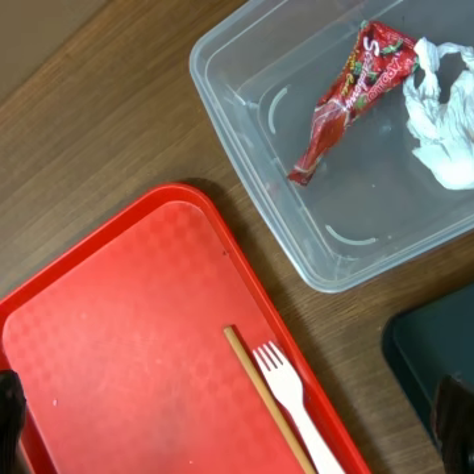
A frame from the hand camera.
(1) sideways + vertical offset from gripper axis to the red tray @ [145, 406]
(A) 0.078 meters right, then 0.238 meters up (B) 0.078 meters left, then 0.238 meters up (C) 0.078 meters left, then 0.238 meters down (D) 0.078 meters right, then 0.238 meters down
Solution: (C)
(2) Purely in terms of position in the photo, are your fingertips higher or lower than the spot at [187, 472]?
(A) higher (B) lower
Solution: (A)
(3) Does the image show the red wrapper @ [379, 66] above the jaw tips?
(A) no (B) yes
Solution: (B)
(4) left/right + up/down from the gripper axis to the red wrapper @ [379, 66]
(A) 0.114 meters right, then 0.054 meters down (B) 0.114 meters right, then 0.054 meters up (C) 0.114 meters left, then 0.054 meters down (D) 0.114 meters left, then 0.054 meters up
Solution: (B)
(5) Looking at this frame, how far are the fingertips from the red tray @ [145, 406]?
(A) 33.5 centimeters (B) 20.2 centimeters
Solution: (A)
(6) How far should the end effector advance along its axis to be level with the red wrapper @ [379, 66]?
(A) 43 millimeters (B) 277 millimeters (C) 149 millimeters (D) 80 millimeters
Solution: (B)
